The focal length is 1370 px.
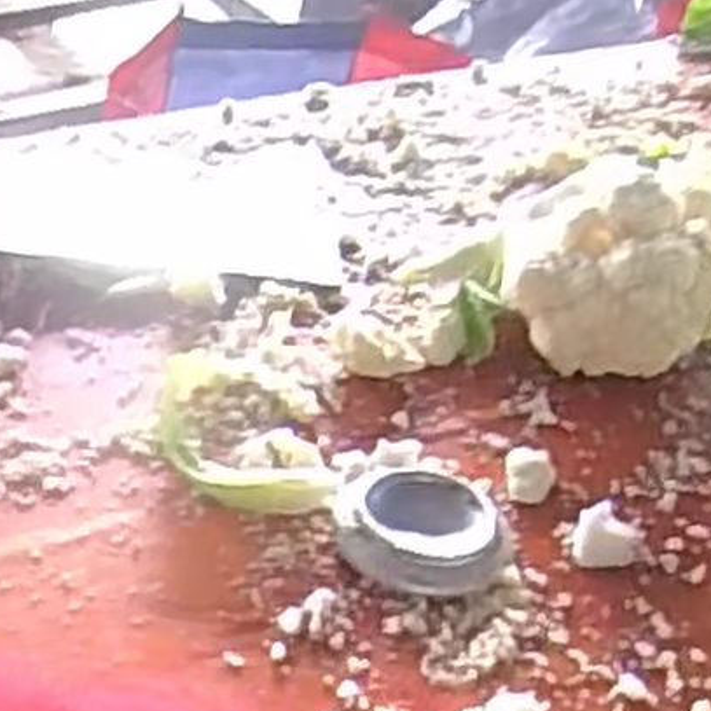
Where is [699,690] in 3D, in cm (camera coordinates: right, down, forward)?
(10.7, 10.5, 44.1)

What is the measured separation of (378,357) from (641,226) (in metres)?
0.116

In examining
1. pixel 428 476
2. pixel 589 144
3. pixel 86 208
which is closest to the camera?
pixel 428 476

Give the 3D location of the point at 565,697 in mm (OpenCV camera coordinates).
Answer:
(65, 106, 432)

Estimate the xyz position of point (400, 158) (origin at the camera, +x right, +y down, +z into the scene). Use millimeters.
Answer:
(23, -102, 717)

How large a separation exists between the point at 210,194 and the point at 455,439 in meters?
0.214

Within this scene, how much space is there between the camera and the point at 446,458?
0.513m

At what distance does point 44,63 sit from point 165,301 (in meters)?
1.122

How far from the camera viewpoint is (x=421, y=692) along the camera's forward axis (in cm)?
42.7

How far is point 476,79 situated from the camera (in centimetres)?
81.6

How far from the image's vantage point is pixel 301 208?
26.35 inches

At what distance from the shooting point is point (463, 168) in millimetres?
716

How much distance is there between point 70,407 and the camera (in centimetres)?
52.2

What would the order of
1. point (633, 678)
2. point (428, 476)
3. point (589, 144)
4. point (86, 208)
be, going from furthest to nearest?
1. point (589, 144)
2. point (86, 208)
3. point (428, 476)
4. point (633, 678)

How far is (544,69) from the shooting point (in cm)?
84.1

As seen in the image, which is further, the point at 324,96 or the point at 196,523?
the point at 324,96

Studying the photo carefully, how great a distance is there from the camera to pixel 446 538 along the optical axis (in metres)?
0.473

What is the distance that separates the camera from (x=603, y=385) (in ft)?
1.861

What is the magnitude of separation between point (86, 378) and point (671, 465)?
0.749 ft

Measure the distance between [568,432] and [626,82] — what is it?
35.7cm

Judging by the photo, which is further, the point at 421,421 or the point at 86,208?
the point at 86,208

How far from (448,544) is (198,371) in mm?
130
